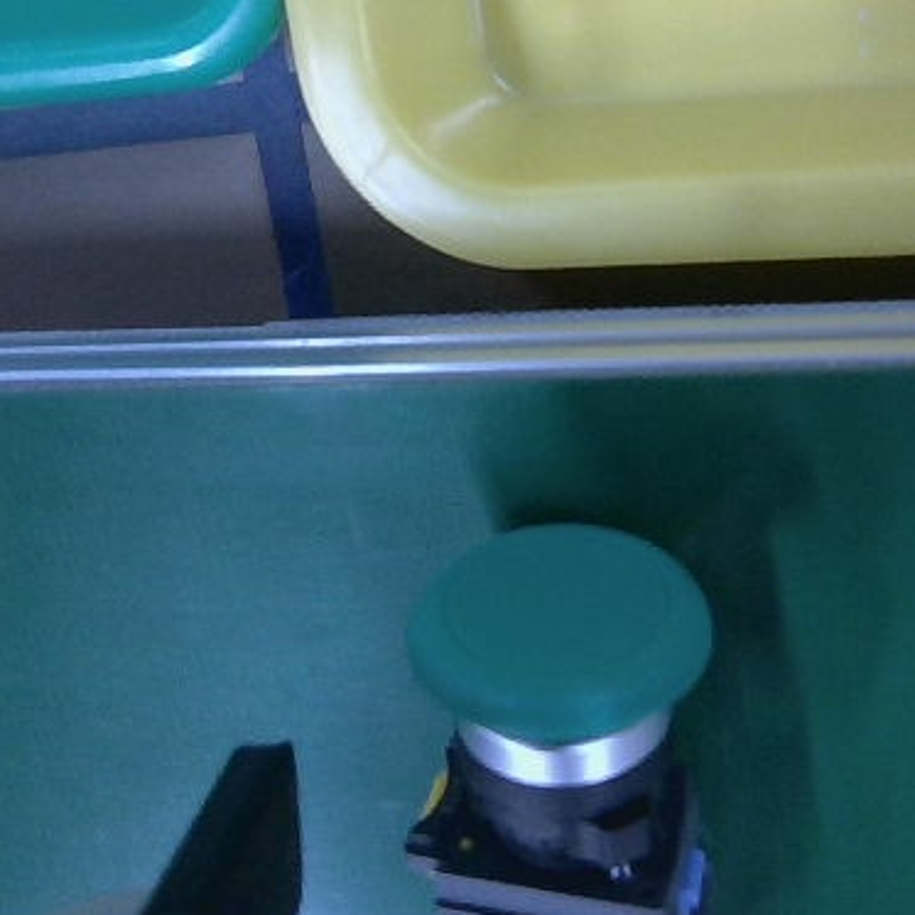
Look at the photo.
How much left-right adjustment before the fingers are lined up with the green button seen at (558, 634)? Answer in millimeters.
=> Left by 11 mm.
